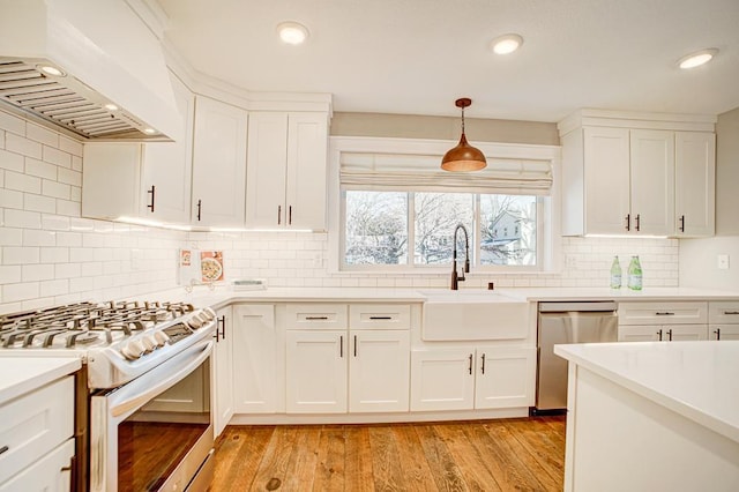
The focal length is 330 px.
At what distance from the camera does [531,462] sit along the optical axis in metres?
1.90

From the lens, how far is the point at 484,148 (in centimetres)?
293

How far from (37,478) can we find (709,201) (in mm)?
4300

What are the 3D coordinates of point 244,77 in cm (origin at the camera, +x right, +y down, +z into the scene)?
(-86, -116, 229)

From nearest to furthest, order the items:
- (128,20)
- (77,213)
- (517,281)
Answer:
(128,20) → (77,213) → (517,281)

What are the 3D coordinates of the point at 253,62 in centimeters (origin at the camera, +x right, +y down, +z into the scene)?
(-74, -116, 212)

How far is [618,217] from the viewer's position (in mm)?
2754

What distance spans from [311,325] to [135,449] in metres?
1.22

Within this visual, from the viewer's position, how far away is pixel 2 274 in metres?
1.33

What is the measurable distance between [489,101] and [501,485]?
8.35 ft

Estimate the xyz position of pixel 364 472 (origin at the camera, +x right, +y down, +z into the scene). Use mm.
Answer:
(-28, 1222, 1795)

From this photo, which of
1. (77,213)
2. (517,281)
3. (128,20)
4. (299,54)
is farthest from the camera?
(517,281)

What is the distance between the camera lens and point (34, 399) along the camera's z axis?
82cm

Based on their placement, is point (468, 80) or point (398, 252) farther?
point (398, 252)

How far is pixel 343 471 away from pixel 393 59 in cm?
242

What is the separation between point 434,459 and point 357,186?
201cm

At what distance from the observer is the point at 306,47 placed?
1.96m

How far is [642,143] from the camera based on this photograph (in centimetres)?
277

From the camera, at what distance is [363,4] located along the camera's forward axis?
5.33 feet

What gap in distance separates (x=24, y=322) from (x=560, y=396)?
118 inches

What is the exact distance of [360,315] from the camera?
226cm

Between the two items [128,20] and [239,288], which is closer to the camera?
[128,20]

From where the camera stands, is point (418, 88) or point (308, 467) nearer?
point (308, 467)
